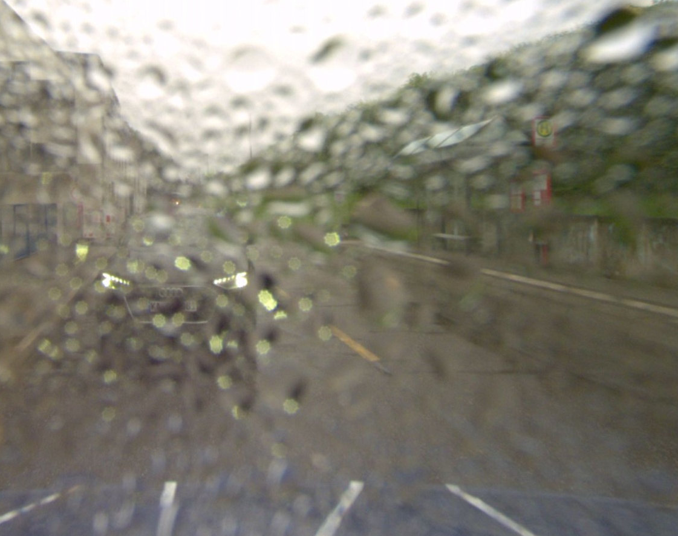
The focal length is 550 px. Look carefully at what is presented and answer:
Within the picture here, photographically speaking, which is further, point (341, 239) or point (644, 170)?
point (341, 239)

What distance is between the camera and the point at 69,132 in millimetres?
23275

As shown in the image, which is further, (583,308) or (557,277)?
(557,277)

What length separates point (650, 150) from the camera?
1322 cm

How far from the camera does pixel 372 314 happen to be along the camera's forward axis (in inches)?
339

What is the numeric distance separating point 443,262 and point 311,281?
13.8 ft

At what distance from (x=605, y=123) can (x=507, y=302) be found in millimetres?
6471

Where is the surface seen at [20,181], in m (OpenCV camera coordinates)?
(-14.91, -3.90, 22.77)

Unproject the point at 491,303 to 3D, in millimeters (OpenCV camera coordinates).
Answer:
(2315, 539, 10589)

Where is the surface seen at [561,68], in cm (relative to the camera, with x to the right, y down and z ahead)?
(478, -464, 1432)

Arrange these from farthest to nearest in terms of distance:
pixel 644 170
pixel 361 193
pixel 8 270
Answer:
pixel 361 193 → pixel 644 170 → pixel 8 270

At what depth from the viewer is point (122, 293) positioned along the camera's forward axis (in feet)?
17.5

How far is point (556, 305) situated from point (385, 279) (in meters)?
3.85

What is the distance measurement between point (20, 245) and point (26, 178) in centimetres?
1224

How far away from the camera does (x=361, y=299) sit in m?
9.87

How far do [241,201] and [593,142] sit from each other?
43.4 meters

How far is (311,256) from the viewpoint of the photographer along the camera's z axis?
16.7 m

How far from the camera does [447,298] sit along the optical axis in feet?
34.6

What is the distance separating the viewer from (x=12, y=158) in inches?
837

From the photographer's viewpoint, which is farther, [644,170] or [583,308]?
[644,170]

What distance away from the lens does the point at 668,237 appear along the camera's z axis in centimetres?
1017

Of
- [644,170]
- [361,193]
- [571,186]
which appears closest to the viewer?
[644,170]

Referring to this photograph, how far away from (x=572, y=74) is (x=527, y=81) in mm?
1955
